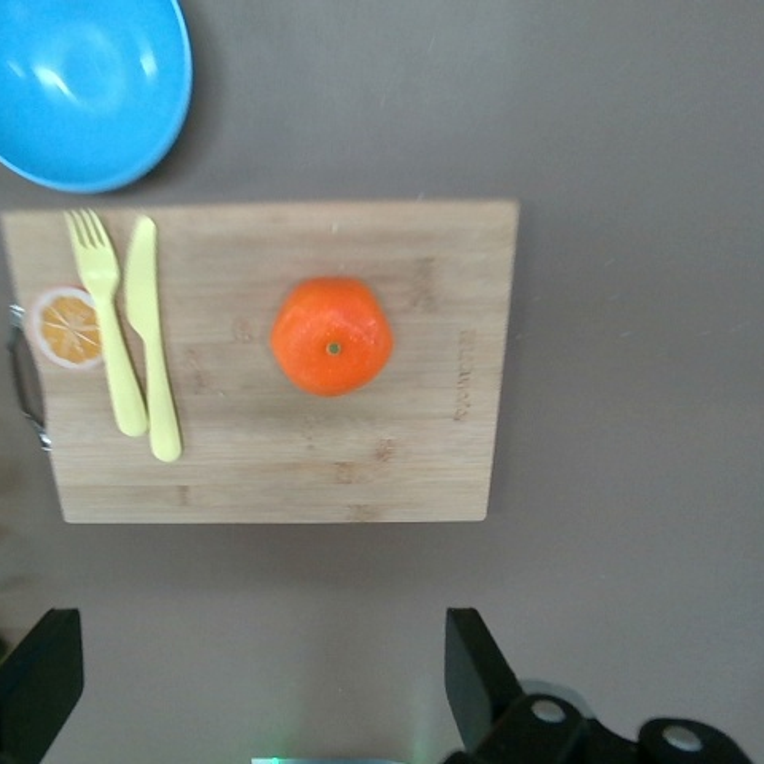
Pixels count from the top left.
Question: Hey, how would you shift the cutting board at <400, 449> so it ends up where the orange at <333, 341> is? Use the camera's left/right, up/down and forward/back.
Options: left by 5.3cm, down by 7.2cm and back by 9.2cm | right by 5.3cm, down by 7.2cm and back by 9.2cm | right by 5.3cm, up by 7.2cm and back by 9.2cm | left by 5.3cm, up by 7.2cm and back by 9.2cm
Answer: left by 5.3cm, up by 7.2cm and back by 9.2cm

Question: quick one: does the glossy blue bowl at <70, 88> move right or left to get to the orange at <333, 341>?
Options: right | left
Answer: right

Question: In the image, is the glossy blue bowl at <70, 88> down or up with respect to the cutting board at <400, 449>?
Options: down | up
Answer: up

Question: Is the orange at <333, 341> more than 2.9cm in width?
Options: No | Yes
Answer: Yes

